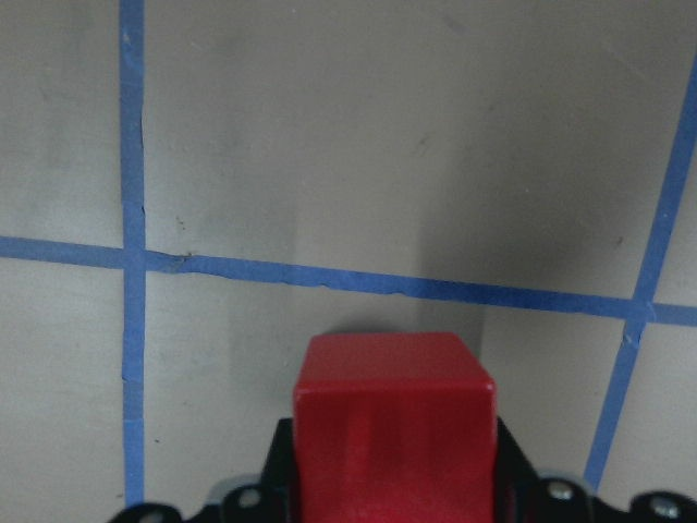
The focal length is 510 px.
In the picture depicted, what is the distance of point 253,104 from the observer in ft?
0.70

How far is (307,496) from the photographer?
132 mm

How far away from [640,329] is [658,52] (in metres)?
0.12

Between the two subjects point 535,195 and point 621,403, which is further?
point 621,403

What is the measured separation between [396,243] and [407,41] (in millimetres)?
85

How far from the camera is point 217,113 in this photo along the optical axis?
0.708 feet

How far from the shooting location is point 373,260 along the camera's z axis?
233mm

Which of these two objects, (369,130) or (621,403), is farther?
(621,403)

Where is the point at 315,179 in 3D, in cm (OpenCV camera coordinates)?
(-1.6, -3.6, 22.3)

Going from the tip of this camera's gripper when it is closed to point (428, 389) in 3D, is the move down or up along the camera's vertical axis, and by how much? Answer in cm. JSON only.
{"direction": "up", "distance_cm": 2.5}

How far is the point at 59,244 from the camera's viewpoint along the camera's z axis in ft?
0.76

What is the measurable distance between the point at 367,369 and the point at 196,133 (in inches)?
5.33

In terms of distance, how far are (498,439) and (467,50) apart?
154 millimetres

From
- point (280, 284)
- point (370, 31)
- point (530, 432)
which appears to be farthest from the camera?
point (530, 432)

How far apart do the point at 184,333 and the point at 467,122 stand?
0.532 ft

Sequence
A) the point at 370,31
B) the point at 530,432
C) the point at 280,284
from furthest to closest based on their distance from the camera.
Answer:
the point at 530,432 → the point at 280,284 → the point at 370,31

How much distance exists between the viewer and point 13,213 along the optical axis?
227 mm

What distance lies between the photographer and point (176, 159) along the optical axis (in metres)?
0.22

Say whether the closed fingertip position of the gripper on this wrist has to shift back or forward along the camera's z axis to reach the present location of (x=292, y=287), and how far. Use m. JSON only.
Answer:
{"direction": "forward", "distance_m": 0.076}

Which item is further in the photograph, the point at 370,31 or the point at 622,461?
the point at 622,461

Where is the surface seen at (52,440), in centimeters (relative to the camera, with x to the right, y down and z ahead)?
(-15.2, 9.2, 25.8)

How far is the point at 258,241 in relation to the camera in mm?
231

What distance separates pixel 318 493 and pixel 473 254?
0.14 metres

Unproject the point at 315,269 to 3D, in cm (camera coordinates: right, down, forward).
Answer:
(-1.6, 0.4, 23.4)

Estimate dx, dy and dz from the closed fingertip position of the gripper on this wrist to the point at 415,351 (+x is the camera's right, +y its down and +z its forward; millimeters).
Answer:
(8, -30, -3)

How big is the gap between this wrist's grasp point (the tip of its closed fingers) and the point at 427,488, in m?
0.03

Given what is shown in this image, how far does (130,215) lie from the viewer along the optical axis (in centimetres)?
22.7
